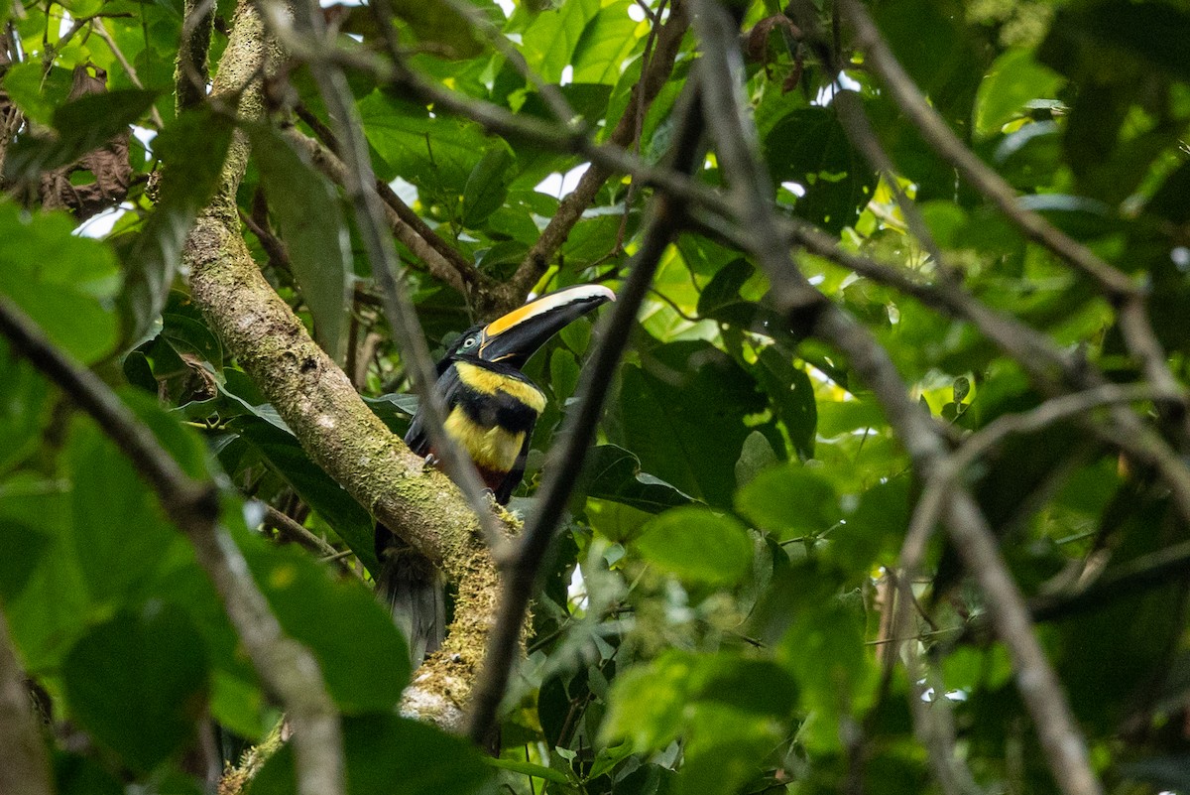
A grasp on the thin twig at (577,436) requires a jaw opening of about 1.7 cm.
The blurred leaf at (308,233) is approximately 4.0 cm in width.
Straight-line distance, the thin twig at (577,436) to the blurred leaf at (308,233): 25.9 cm.
